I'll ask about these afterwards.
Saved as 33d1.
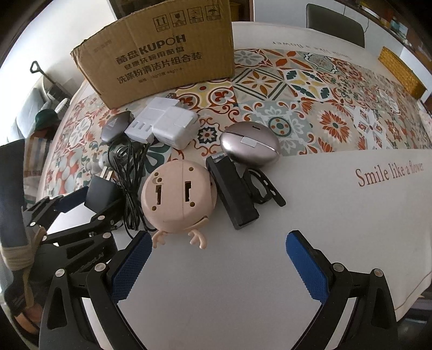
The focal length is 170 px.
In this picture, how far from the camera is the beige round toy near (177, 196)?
approximately 0.134m
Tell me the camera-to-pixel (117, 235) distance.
approximately 0.164m
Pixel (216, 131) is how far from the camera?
approximately 0.195m
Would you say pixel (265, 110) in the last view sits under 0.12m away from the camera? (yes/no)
no
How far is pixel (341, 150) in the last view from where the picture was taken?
approximately 0.170m
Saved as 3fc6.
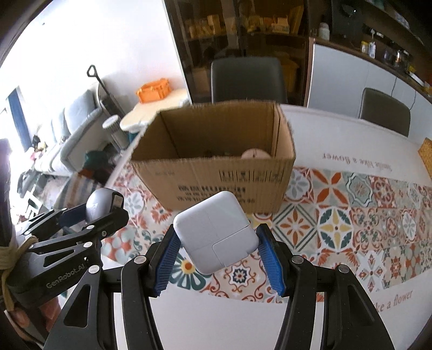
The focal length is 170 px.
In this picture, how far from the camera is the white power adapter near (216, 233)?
approximately 0.093m
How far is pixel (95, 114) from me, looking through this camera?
approximately 1.362m
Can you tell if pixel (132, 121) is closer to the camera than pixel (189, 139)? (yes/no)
no
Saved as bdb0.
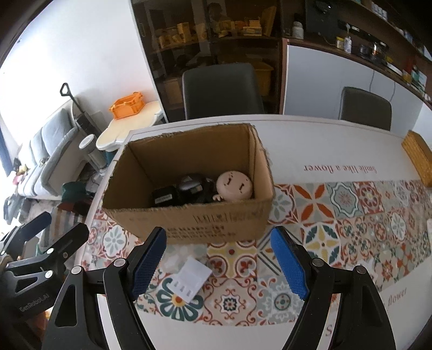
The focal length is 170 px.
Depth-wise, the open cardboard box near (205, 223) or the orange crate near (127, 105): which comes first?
the open cardboard box
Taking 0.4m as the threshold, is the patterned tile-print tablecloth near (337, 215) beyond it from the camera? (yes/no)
no
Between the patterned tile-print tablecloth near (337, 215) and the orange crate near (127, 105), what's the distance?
approximately 1.534m
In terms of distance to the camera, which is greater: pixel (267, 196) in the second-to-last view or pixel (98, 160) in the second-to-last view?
pixel (98, 160) in the second-to-last view
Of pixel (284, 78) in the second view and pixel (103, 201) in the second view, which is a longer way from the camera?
pixel (284, 78) in the second view
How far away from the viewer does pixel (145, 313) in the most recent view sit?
approximately 0.225m
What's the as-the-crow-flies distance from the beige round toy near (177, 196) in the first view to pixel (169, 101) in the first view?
approximately 0.147m
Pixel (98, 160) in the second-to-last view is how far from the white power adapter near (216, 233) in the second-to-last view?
approximately 0.544m
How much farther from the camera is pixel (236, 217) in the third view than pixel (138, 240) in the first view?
0.104m
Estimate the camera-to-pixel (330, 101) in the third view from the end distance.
approximately 0.200m
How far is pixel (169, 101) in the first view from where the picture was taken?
approximately 0.203m
